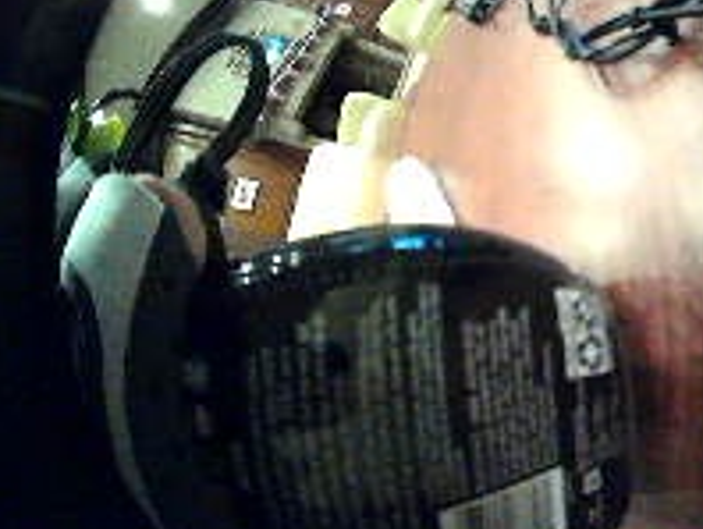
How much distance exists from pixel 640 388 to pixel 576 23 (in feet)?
0.682

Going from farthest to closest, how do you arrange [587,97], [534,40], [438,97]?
[438,97] > [534,40] > [587,97]

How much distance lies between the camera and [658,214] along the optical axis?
57mm

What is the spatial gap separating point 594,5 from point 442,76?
0.272 metres

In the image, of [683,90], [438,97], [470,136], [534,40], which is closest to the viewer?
[683,90]

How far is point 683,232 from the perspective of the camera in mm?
47

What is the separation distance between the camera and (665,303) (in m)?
0.054

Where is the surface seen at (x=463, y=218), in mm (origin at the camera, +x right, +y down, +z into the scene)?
(80, -33, 198)

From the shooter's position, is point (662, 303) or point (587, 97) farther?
point (587, 97)

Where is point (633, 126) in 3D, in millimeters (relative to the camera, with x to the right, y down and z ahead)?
(106, -55, 65)

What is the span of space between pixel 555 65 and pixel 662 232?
0.434 feet

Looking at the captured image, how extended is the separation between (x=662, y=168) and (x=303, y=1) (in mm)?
3283

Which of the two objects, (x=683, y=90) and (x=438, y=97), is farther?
(x=438, y=97)

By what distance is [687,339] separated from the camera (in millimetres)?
45

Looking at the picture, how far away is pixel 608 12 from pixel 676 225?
0.446 feet

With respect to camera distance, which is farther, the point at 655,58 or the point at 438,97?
the point at 438,97

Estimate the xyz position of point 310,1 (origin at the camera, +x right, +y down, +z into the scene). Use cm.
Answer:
(-79.4, -234.2, 216.8)

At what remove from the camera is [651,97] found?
55mm

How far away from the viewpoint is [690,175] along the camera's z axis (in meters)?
0.043

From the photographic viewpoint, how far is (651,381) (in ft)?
0.184

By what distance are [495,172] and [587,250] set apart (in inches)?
3.74

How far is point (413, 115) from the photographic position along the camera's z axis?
0.410 m

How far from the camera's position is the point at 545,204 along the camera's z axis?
117 mm
